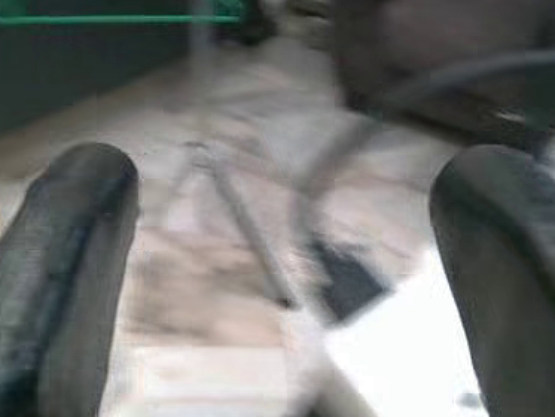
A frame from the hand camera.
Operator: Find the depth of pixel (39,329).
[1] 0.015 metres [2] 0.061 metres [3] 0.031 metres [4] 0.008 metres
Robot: 2
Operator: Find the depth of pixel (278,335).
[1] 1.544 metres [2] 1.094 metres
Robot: 2
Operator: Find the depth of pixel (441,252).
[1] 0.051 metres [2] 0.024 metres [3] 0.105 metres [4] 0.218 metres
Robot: 3
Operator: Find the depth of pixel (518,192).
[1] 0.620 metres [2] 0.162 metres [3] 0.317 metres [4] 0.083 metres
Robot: 4
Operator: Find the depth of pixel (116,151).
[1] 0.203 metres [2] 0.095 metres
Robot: 2
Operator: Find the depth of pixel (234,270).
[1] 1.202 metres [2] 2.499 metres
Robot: 1
